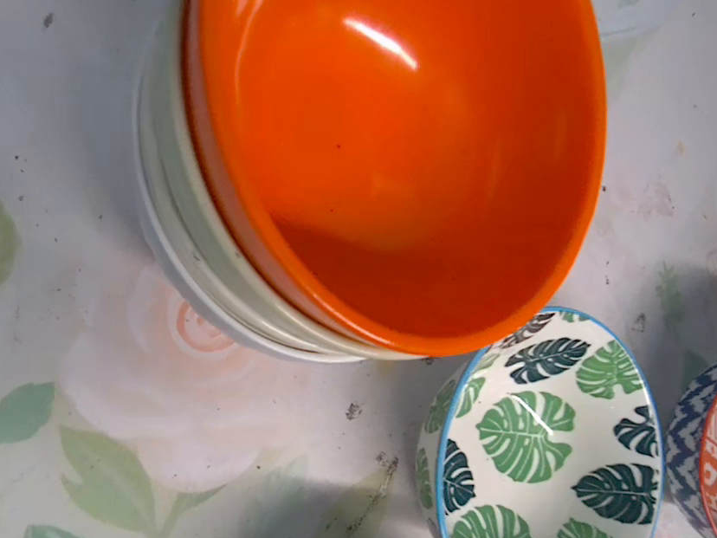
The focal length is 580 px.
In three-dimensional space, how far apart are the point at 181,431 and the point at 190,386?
0.017 m
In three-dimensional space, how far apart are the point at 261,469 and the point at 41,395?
0.086 m
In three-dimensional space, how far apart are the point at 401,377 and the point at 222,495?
0.094 m
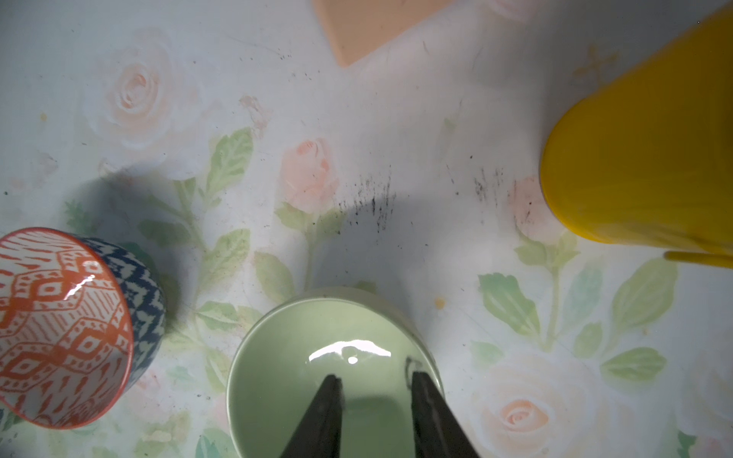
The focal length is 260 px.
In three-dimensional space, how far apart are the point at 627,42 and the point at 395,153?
0.156 m
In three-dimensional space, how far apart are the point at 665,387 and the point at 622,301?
0.061 m
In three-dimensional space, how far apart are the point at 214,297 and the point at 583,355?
0.272 m
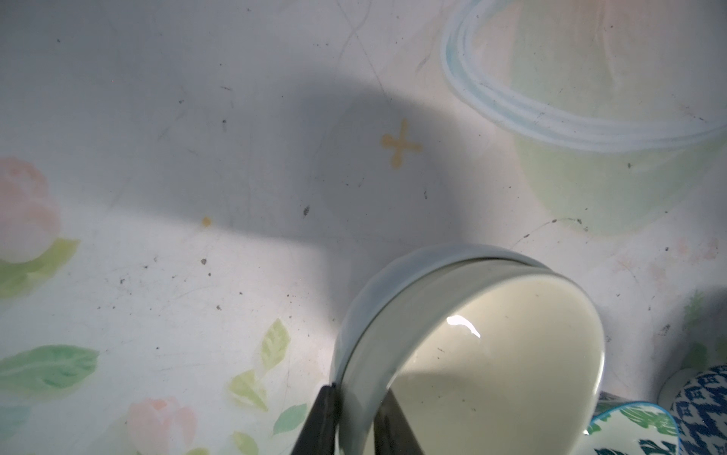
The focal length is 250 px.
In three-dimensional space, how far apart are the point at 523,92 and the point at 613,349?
0.216 m
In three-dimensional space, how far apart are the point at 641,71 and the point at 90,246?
0.330 m
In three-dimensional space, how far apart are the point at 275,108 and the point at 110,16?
0.072 m
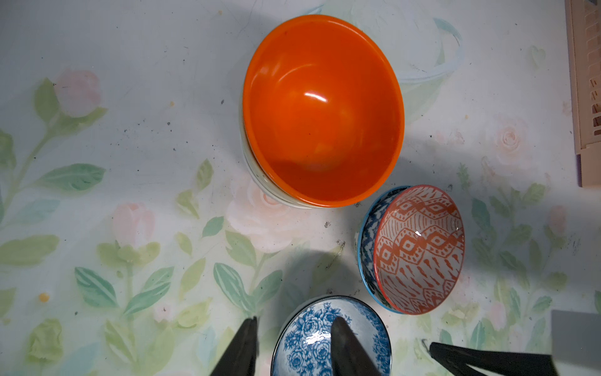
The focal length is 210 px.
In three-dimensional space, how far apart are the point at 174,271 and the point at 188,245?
0.027 m
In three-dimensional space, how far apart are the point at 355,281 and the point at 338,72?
0.213 m
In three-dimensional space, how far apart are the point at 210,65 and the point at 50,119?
0.157 m
